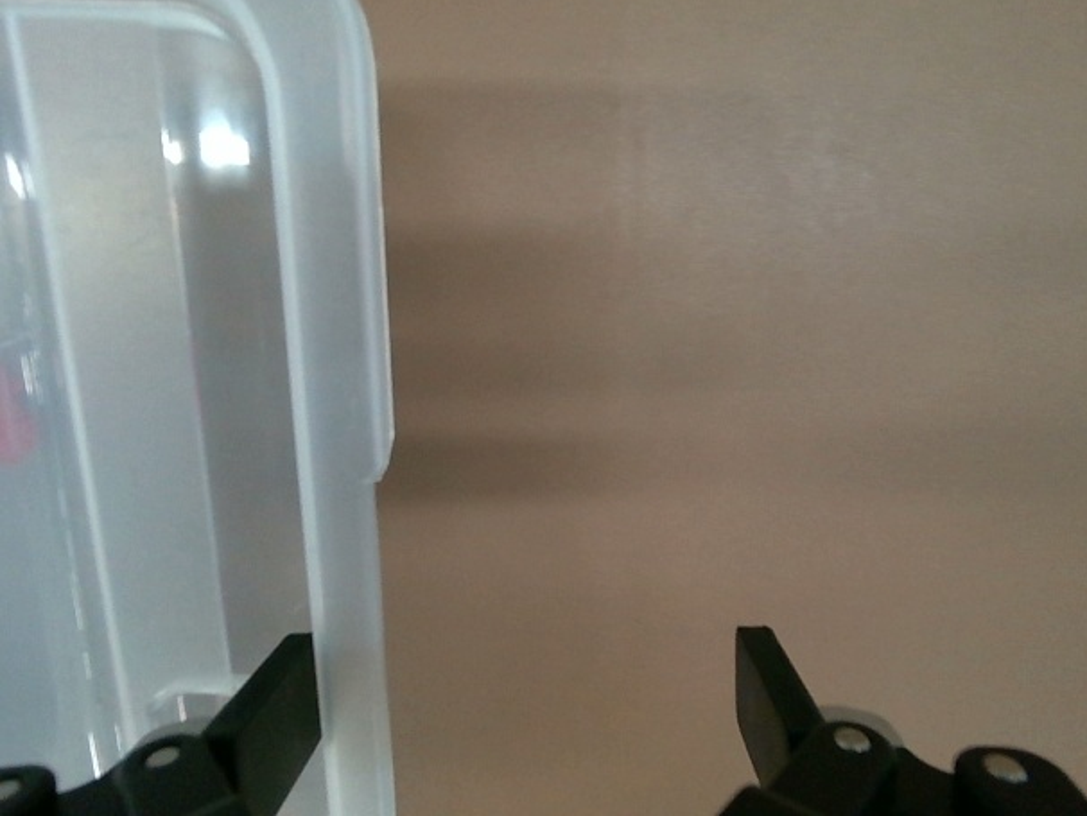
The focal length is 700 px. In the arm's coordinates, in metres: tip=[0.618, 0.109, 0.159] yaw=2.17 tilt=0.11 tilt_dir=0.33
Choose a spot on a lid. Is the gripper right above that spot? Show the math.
Lid: pixel (189, 488)
Where the gripper would land: (561, 445)
Gap right in the image ~ -0.145 m
Gap up in the image ~ -0.003 m
Image right, in the arm's axes = (cos(yaw), sin(yaw)) = (cos(2.17), sin(2.17)) = (-0.564, 0.826)
Image up, in the arm's axes = (-sin(yaw), cos(yaw)) = (-0.826, -0.564)
Move = gap right * image right + gap up * image up = -0.145 * (-0.564, 0.826) + (-0.003) * (-0.826, -0.564) = (0.084, -0.118) m
Goal = tip + move = (0.618, 0.109) + (0.084, -0.118) = (0.702, -0.009) m
Distance to move = sqrt(0.084**2 + (-0.118)**2) = 0.145 m
Lined up (within 0.02 m)? 0.145 >= 0.02, so no
